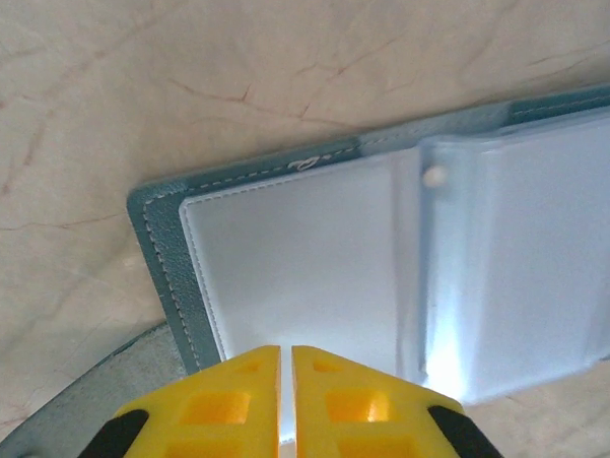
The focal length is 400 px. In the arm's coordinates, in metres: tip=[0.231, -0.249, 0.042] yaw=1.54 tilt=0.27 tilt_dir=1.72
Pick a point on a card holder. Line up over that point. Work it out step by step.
Card holder: at (299, 256)
Going straight down, the gripper lands at: (268, 318)
Gap right in the picture ≈ 0.008 m
Gap up in the picture ≈ 0.018 m
Picture right, in the arm's axes = (cos(yaw), sin(yaw)) = (cos(1.54), sin(1.54)) = (0.031, 1.000)
Picture up, in the arm's axes = (-sin(yaw), cos(yaw)) = (-1.000, 0.031)
Move = gap right × picture right + gap up × picture up = 0.008 × (0.031, 1.000) + 0.018 × (-1.000, 0.031) = (-0.018, 0.009) m
Goal = tip + move = (0.231, -0.249) + (-0.018, 0.009) = (0.213, -0.240) m
Distance to move = √((-0.018)² + 0.009²) = 0.02012 m
Already lined up (within 0.02 m)? 0.02012 ≥ 0.02, so no
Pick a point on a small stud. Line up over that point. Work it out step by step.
Small stud: at (433, 174)
Going straight down, the gripper lands at: (268, 318)
Gap right in the picture ≈ 0.044 m
Gap up in the picture ≈ 0.038 m
Picture right, in the arm's axes = (cos(yaw), sin(yaw)) = (cos(1.54), sin(1.54)) = (0.031, 1.000)
Picture up, in the arm's axes = (-sin(yaw), cos(yaw)) = (-1.000, 0.031)
Move = gap right × picture right + gap up × picture up = 0.044 × (0.031, 1.000) + 0.038 × (-1.000, 0.031) = (-0.037, 0.045) m
Goal = tip + move = (0.231, -0.249) + (-0.037, 0.045) = (0.194, -0.204) m
Distance to move = √((-0.037)² + 0.045²) = 0.058 m
Already lined up (within 0.02 m)? 0.058 ≥ 0.02, so no
